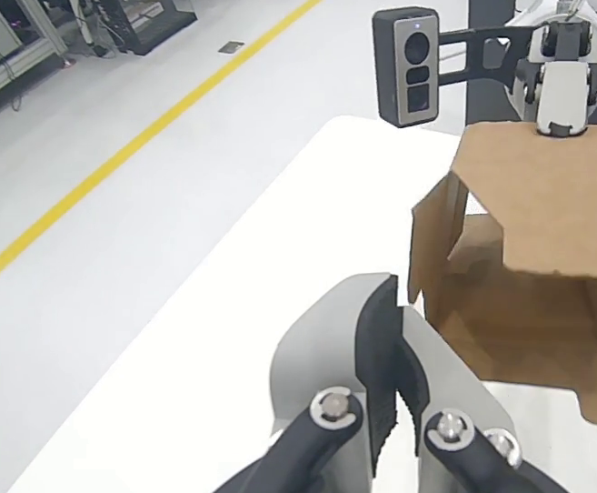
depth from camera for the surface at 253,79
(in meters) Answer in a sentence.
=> The surface at 253,79 is at a depth of 2.40 metres.
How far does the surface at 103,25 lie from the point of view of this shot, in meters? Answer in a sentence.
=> The camera is separated from the surface at 103,25 by 2.95 metres.
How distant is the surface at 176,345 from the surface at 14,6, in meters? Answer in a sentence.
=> The distance separating the surface at 14,6 and the surface at 176,345 is roughly 3.14 metres.
